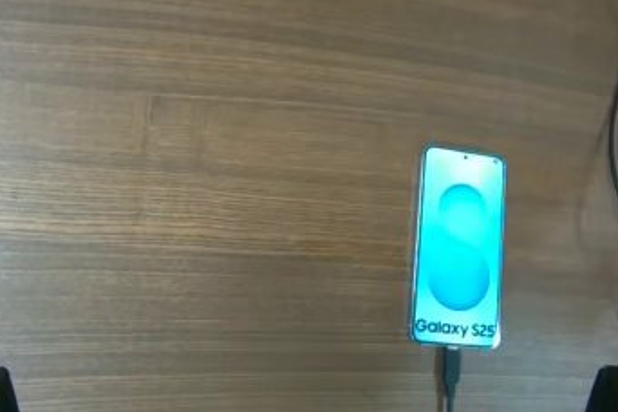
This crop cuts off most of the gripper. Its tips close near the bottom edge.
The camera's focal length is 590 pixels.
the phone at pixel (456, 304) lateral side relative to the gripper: right
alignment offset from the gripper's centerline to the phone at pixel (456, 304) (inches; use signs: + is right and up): 4.3, -7.5
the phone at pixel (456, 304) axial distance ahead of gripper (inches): 11.0
